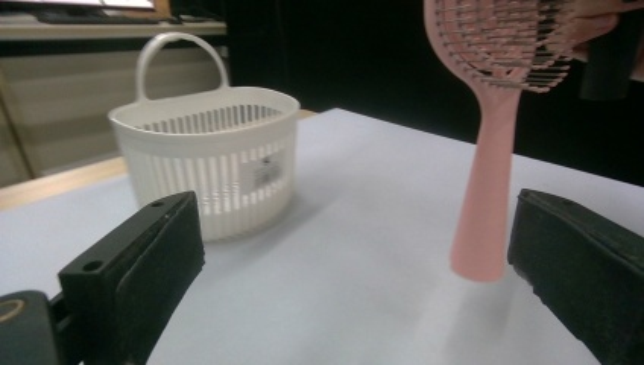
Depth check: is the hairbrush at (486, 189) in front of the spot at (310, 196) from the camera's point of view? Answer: Yes
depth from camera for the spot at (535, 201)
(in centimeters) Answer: I'd say 8.3 cm.
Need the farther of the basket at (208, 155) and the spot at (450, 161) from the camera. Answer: It's the spot at (450, 161).
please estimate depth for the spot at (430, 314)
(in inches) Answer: 9.0 in or so.
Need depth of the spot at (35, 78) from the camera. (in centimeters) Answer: The depth is 112.1 cm.
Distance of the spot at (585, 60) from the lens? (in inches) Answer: Maybe 8.2 in.
